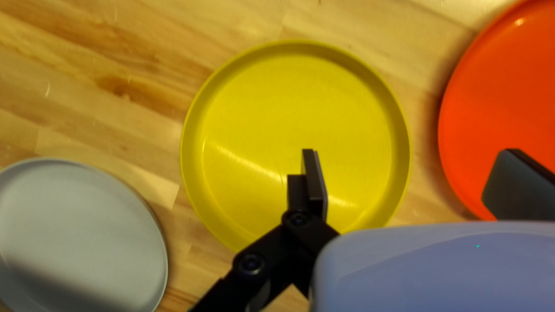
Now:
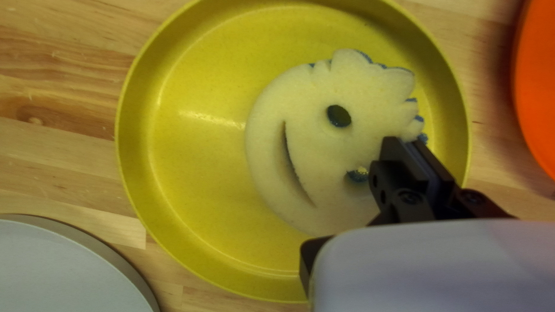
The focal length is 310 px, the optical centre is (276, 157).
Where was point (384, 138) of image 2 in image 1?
moved
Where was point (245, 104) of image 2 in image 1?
[274, 113]
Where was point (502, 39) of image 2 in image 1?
[435, 105]
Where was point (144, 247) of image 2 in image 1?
[171, 207]
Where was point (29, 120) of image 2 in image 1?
[121, 95]
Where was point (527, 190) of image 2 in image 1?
[445, 206]
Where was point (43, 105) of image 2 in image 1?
[135, 87]
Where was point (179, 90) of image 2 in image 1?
[233, 96]
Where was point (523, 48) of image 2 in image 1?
[444, 111]
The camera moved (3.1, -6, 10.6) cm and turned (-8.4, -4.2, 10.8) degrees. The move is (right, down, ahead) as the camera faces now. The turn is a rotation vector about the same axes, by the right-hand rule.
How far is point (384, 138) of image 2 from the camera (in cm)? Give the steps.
In image 1: it moved, so can't triangulate
Estimated depth ≈ 15.2 cm
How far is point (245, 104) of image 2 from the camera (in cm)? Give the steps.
In image 1: (274, 113)
Lens distortion: small
With the camera's turn undone = (274, 113) rotated by (8.4, 4.2, -10.8) degrees = (284, 65)
Disparity in x = 284 − 245 = 39 px
Pixels from centre = 284 − 276 = 8 px
Depth = (focal length × move right − pixels from centre × move ahead) ÷ disparity = (310 × 3.1 − 8 × 10.6) ÷ 39 = (961 − 84.8) ÷ 39 = 876.2 ÷ 39 = 22.5 cm
